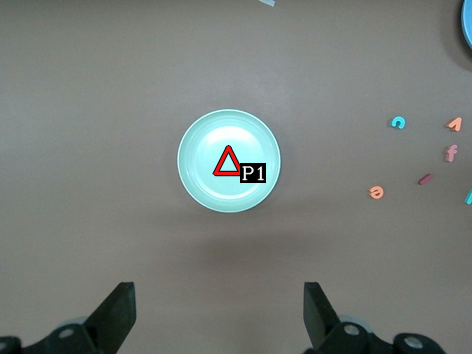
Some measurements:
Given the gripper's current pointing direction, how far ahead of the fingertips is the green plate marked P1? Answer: Around 40.9 cm
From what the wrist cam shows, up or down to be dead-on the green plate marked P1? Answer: Up
